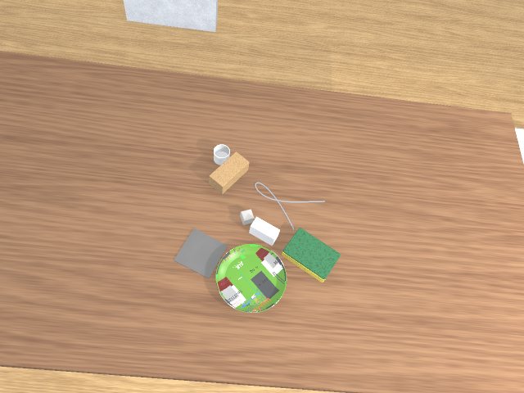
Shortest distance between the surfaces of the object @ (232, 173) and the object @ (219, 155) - 0.7 cm
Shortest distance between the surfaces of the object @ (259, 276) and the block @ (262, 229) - 1.8 cm
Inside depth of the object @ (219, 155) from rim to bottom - 2.8 cm
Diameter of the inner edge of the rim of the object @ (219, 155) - 3.7 cm
